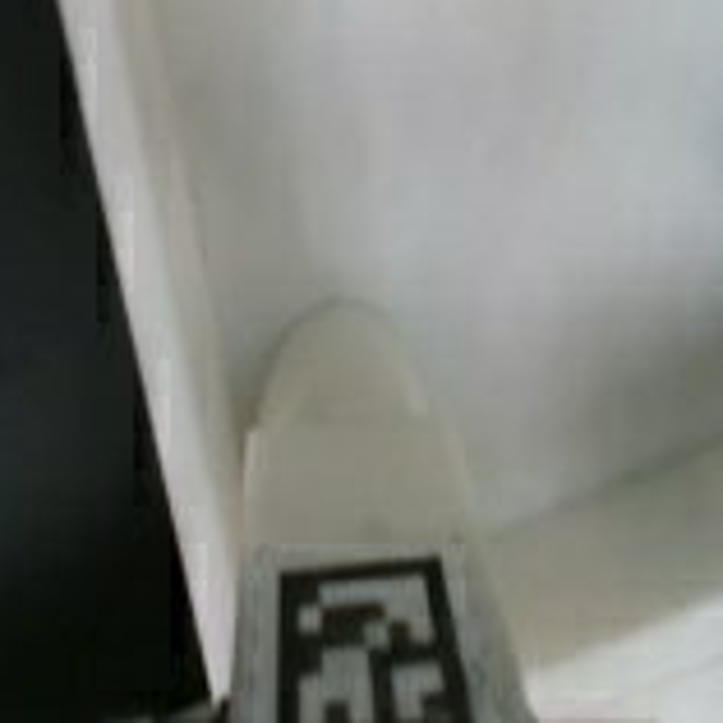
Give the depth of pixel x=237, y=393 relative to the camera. roughly 138 millimeters
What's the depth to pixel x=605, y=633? roughly 123 millimeters
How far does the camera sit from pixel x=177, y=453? roughly 104 millimeters
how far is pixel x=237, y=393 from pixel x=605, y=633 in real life roughly 70 millimeters
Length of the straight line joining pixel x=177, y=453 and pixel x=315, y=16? roughly 49 millimeters
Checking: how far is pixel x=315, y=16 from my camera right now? roughly 124 millimeters
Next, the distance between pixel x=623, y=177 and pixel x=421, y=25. roughly 40 millimeters
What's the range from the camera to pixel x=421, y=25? roughly 126 millimeters
